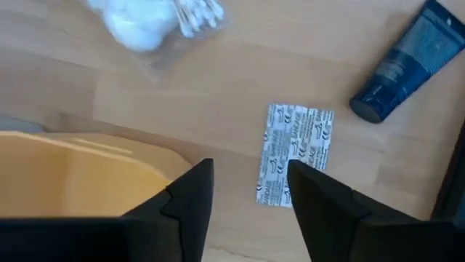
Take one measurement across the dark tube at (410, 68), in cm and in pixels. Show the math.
True span ≈ 3.4 cm
Opposite edges: (388, 51), (426, 80)
Apparent span = sqrt((426 - 388)^2 + (80 - 51)^2) = 48 px
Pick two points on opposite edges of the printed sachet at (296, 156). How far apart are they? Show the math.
True span ≈ 5.6 cm
Opposite edges: (262, 152), (326, 161)
Apparent span = sqrt((326 - 262)^2 + (161 - 152)^2) = 65 px
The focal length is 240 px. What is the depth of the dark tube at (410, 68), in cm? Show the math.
Depth = focal length * true span / apparent span = 240 * 3.4 / 48 = 17.0 cm
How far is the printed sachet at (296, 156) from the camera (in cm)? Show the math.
Depth = focal length * true span / apparent span = 240 * 5.6 / 65 = 20.7 cm
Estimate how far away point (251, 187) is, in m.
0.21
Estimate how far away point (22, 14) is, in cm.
21.2
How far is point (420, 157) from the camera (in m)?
0.20
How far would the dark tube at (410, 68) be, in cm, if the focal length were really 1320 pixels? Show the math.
Depth = focal length * true span / apparent span = 1320 * 3.4 / 48 = 93.5 cm
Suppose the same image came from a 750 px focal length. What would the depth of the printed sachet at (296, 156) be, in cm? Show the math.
Depth = focal length * true span / apparent span = 750 * 5.6 / 65 = 64.6 cm
